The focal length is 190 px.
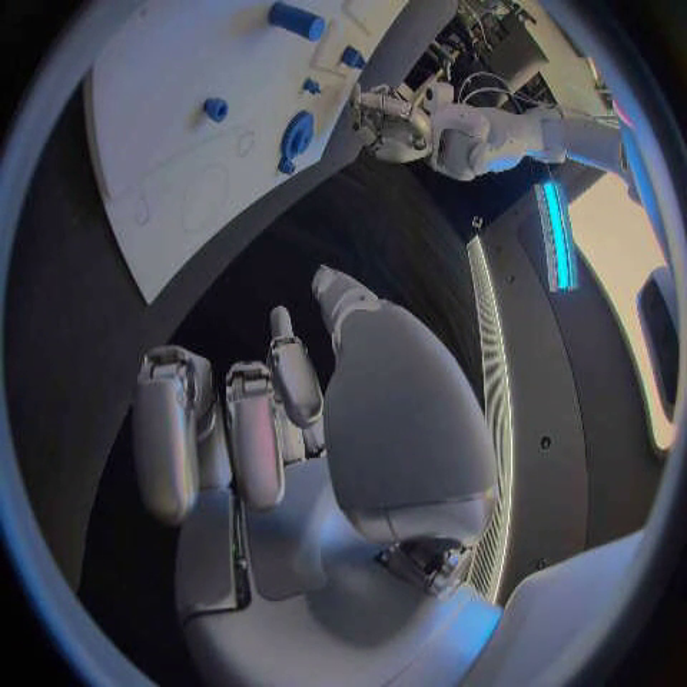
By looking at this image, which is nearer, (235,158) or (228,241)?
(235,158)

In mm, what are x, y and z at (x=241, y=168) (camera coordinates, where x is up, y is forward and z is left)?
(158, 167, 111)

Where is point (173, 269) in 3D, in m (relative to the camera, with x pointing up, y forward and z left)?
(0.063, 0.158, 0.180)

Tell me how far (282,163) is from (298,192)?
191mm

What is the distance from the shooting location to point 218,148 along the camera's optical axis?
11.9 centimetres

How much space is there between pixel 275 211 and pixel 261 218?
5.0cm

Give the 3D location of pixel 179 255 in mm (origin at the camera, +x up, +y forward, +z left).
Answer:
(74, 156, 171)

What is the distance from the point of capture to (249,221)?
11.49 inches

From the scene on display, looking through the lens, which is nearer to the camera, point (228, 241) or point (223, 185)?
point (223, 185)

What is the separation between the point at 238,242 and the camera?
0.29 metres

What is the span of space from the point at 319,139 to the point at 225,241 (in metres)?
0.23

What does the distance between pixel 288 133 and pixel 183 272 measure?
0.661 ft

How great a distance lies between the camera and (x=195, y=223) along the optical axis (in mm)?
154

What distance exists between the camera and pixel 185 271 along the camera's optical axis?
205 mm

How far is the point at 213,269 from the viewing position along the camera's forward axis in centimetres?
26.6

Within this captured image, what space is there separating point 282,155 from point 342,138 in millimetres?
284

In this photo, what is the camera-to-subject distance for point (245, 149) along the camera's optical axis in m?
0.15

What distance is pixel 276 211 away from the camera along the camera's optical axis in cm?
36.5

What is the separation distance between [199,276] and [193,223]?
0.356ft

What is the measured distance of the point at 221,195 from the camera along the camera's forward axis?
0.17 metres
